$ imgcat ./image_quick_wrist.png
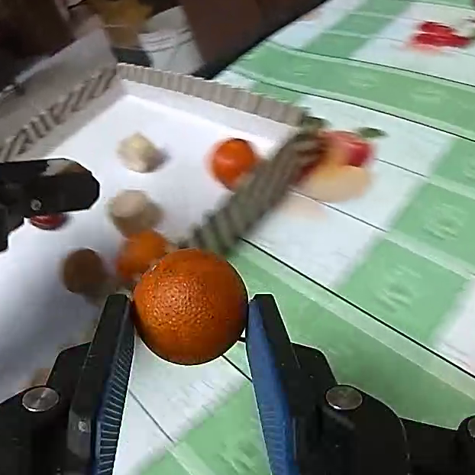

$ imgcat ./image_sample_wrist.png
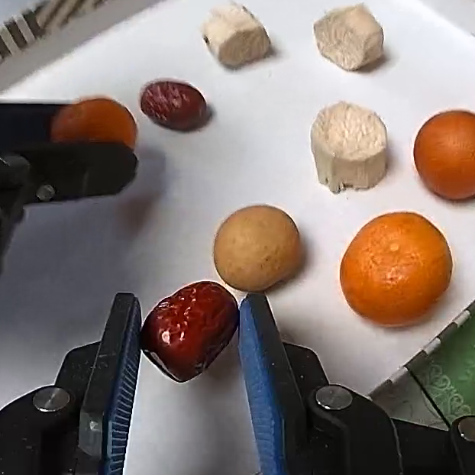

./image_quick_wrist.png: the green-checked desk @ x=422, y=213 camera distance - 234 mm
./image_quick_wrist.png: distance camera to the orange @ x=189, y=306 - 112 mm
